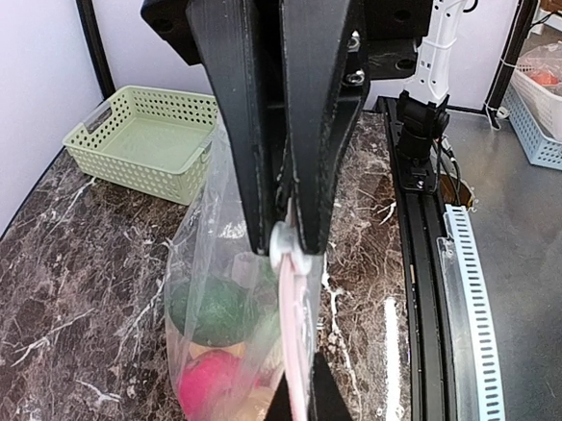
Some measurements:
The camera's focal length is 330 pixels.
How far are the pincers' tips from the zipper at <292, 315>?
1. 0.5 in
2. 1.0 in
2.
